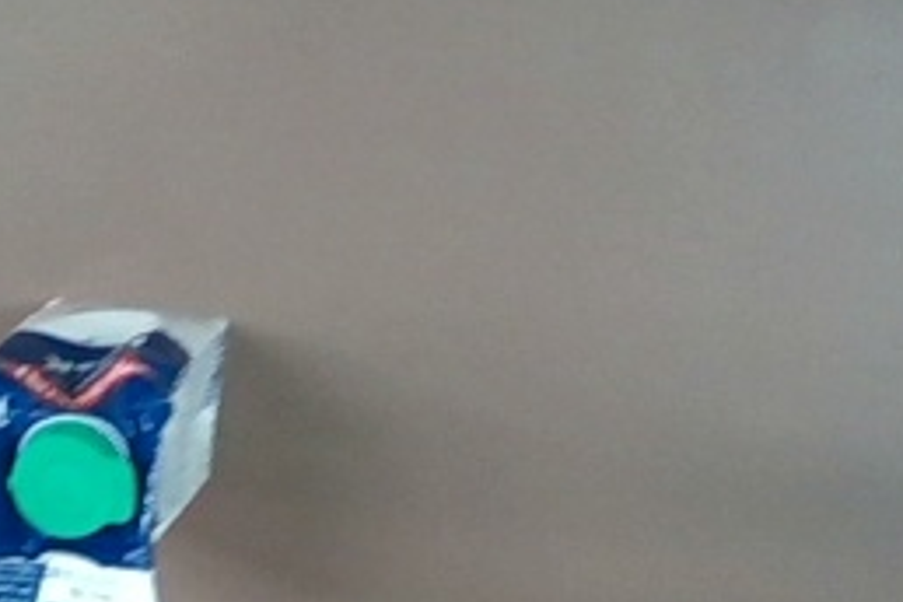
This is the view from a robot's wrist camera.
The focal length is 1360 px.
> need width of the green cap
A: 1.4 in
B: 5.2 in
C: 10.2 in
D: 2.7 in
A
